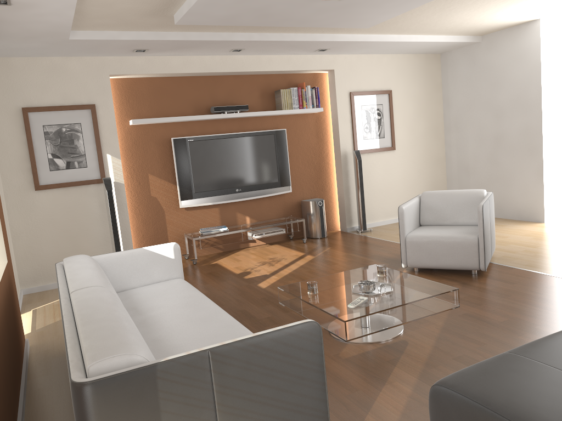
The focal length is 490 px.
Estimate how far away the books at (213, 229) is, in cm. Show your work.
Edges: (199, 232), (228, 228)
Real size: about 36.8 cm
Size in the image = sqrt((228 - 199)^2 + (232 - 228)^2) = 29 px
Depth = focal length * real size / size in the image = 490 * 36.8 / 29 = 621.8 cm
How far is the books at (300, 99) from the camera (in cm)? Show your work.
Edges: (299, 86), (301, 109)
Real size: about 30.7 cm
Size in the image = sqrt((301 - 299)^2 + (109 - 86)^2) = 23 px
Depth = focal length * real size / size in the image = 490 * 30.7 / 23 = 654.0 cm
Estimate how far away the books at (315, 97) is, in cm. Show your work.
Edges: (314, 87), (315, 108)
Real size: about 29.4 cm
Size in the image = sqrt((315 - 314)^2 + (108 - 87)^2) = 21 px
Depth = focal length * real size / size in the image = 490 * 29.4 / 21 = 686.0 cm
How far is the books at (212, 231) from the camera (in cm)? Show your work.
Edges: (199, 232), (228, 228)
Real size: about 37.1 cm
Size in the image = sqrt((228 - 199)^2 + (232 - 228)^2) = 29 px
Depth = focal length * real size / size in the image = 490 * 37.1 / 29 = 626.9 cm
